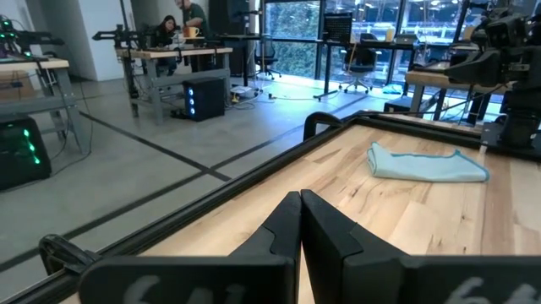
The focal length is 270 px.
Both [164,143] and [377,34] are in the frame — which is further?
[377,34]

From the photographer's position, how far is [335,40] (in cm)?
363.7

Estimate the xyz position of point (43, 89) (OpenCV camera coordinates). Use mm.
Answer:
(-2044, -578, 2408)

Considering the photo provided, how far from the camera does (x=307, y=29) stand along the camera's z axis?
465.6 cm

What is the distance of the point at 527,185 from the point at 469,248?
0.265m

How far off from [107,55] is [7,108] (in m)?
3.161

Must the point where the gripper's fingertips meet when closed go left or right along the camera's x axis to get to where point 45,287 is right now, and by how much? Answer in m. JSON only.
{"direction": "left", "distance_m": 0.235}

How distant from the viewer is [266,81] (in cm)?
530.5

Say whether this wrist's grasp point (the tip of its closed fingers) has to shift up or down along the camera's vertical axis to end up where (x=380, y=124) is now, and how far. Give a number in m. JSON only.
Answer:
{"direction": "up", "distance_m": 0.104}

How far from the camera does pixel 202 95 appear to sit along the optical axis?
10.526 feet

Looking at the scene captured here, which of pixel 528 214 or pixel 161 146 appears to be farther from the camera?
pixel 161 146

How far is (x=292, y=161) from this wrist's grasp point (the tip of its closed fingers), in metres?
0.456

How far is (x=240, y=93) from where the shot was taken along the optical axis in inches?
160.47

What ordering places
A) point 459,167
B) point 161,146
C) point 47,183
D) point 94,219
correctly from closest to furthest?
point 459,167
point 94,219
point 47,183
point 161,146

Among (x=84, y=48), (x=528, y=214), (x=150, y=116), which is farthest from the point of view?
(x=84, y=48)

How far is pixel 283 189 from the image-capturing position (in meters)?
0.467

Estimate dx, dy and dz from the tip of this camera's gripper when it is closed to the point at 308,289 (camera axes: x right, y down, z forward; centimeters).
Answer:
(2.7, 12.3, 17.7)

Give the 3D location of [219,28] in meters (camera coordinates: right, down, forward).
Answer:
(-0.731, -1.717, 3.695)

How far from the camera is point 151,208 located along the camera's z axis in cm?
173.6

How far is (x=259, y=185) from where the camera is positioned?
18.79 inches

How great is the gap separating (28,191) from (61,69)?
103.9 cm

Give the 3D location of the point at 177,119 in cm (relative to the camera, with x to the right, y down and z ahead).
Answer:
(-118.0, -43.7, 338.3)

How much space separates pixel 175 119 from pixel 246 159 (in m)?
1.467

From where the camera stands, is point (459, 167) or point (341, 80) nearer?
point (459, 167)

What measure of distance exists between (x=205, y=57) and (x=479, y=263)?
3789 mm

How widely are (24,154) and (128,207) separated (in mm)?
1065

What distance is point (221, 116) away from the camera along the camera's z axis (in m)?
3.501
